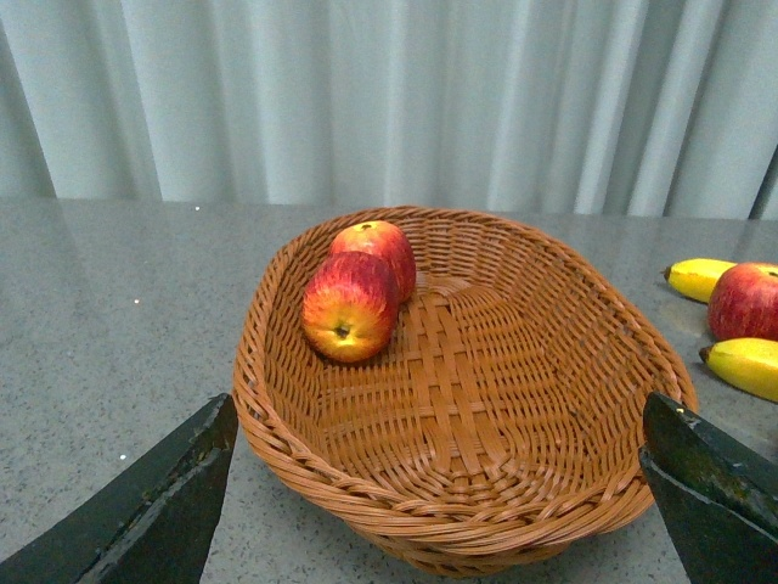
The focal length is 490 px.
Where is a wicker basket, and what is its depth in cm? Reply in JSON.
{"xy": [474, 449], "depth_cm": 27.0}
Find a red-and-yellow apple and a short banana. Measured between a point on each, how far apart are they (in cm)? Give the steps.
Red-and-yellow apple: pixel (353, 295), depth ≈ 30.4 cm
Short banana: pixel (744, 361), depth ≈ 33.0 cm
Difference in the image plane ≈ 27.1 cm
Depth difference = 33.0 - 30.4 = 2.6 cm
Distance = √(difference in the image plane² + depth difference²) = √(27.1² + 2.6²) = 27.2 cm
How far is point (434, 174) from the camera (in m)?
0.660
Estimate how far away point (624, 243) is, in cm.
58.2
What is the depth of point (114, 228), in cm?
58.7
